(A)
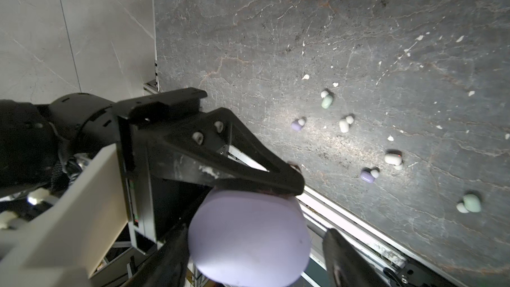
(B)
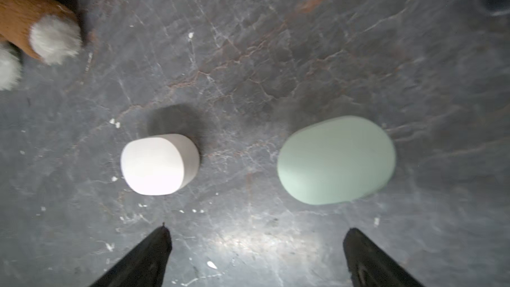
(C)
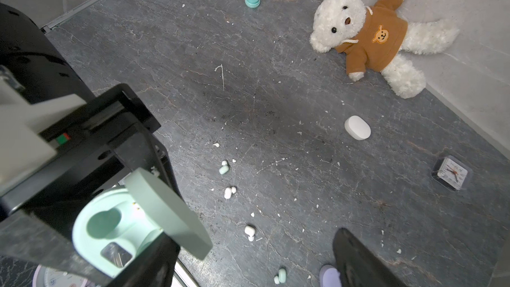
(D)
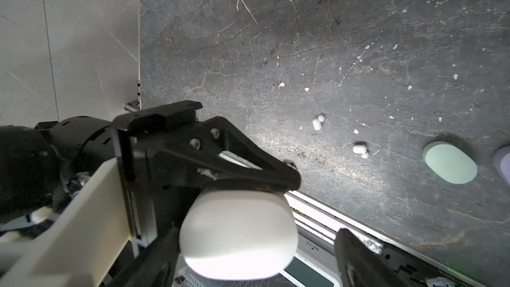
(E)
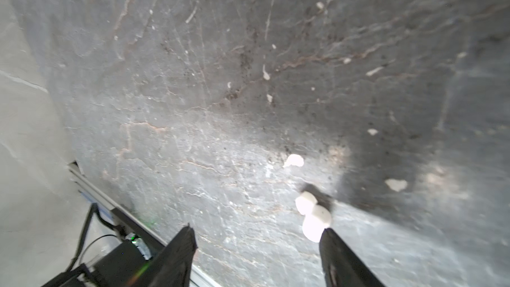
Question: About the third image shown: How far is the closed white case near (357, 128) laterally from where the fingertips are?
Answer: right by 24.0 centimeters

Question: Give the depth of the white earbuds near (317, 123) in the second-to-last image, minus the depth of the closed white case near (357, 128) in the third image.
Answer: -9.5 centimeters

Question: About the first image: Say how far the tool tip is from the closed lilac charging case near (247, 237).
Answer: roughly 1.1 centimeters

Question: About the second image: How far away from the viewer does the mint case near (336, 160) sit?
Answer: roughly 9.6 centimeters

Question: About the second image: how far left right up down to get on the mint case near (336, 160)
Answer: right by 4.1 centimeters, up by 3.0 centimeters

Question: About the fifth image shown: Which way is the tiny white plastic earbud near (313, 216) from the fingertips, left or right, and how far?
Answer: right by 3.5 centimeters

